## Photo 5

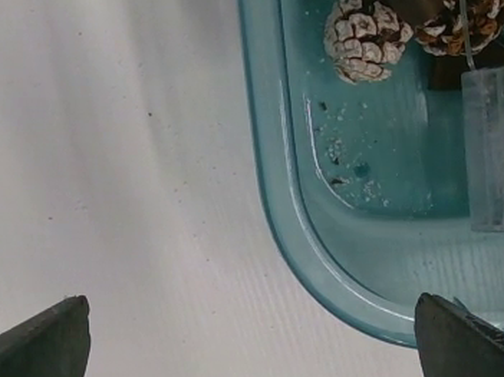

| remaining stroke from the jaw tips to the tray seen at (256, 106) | 7.5 cm |
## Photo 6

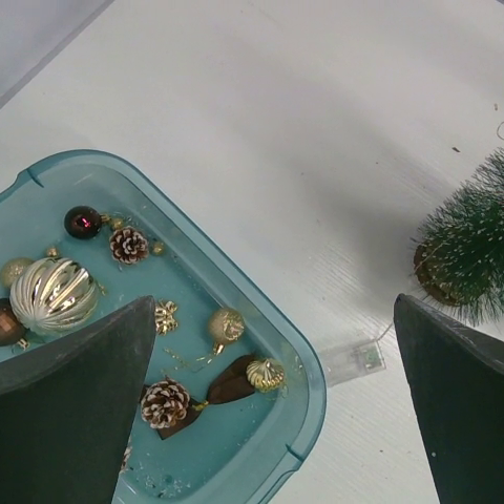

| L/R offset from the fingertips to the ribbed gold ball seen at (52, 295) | 20.5 cm to the left |
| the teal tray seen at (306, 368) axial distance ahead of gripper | 7.2 cm |
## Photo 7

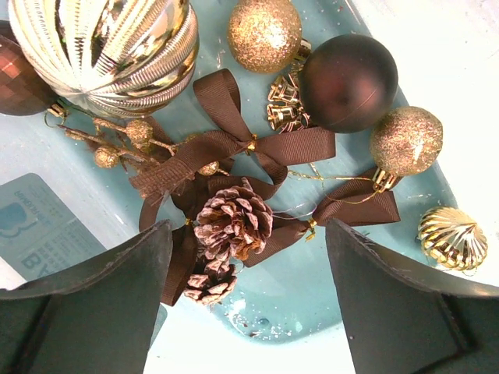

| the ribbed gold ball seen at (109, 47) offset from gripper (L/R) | 5.3 cm to the left |
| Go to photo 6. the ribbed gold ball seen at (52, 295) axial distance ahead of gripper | 12.9 cm |
